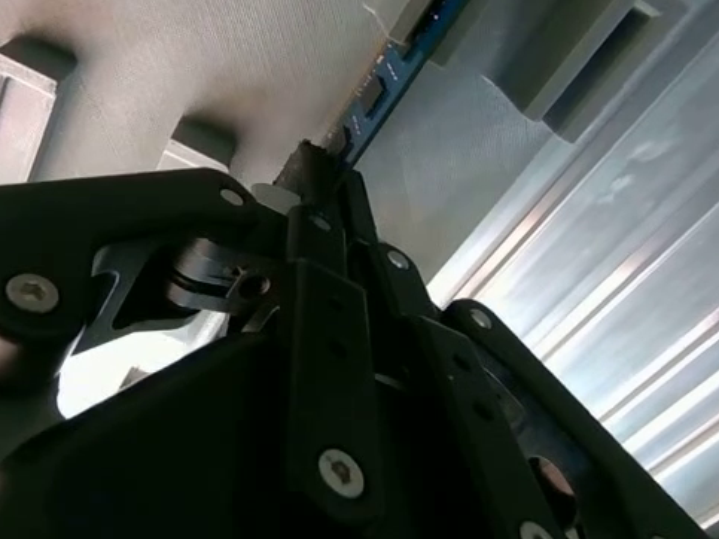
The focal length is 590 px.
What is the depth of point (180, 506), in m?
0.06
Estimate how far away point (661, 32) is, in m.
0.12
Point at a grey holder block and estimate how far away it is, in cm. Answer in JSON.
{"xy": [612, 17], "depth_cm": 12.1}
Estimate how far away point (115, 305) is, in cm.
10.3
